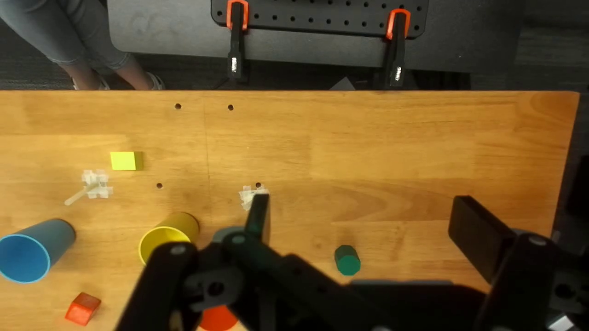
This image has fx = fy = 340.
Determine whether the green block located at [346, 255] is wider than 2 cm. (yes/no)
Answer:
Yes
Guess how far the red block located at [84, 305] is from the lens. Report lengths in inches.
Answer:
22.4
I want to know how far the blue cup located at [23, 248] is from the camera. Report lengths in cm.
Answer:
51.9
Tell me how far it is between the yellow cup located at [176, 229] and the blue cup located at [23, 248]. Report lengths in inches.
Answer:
9.7
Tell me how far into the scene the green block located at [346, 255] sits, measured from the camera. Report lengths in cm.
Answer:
55.3
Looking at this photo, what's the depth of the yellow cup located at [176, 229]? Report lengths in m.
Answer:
0.496
